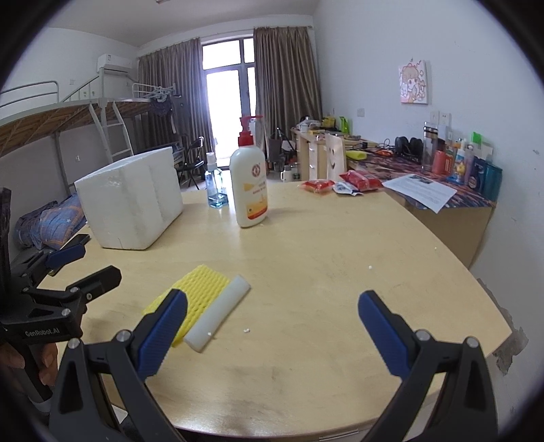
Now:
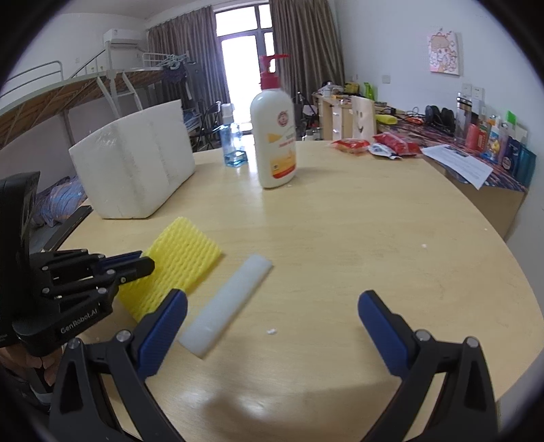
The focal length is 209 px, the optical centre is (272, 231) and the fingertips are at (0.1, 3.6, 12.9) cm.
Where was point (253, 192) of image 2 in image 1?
[233, 231]
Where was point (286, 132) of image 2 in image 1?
[259, 181]
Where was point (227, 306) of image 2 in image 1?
[217, 313]
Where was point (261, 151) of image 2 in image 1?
[238, 197]
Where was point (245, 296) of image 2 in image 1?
[231, 308]
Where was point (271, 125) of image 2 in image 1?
[246, 176]
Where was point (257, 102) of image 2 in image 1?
[236, 157]
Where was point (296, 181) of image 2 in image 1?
[267, 221]
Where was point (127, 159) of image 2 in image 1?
[131, 200]
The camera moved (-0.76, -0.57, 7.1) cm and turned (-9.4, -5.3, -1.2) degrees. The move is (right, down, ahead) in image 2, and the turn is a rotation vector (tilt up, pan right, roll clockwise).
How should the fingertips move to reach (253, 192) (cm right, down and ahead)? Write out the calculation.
In image 1: (233, 231)
Lens distortion: small
Without the rotation = (233, 231) rotated by (9.4, 5.3, 1.2) degrees = (253, 196)
Disparity in y = 196 - 192 = 4 px, too small to triangulate
Estimated depth ≈ 30.8 cm
Right of the camera = (x - centre x) × depth / focal length = (253 - 272) × 30.8 / 209 = -2.8 cm
Down from the camera = (y - centre y) × depth / focal length = (192 - 231) × 30.8 / 209 = -5.7 cm
Offset = (right, down, depth) - fingertips = (-2.8, -5.7, 30.8) - (0.1, 3.6, 12.9) = (-2.9, -9.3, 17.9) cm
Would closing now pinch that exact spot? no
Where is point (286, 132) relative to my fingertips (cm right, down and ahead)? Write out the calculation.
In image 1: (259, 181)
Lens distortion: too large to triangulate
Estimated depth ≈ 27.0 cm
Right of the camera ≈ 2.0 cm
Down from the camera ≈ -14.0 cm
Offset = (right, down, depth) - fingertips = (2.0, -14.0, 27.0) - (0.1, 3.6, 12.9) = (1.9, -17.6, 14.1) cm
Would closing now pinch that exact spot? no
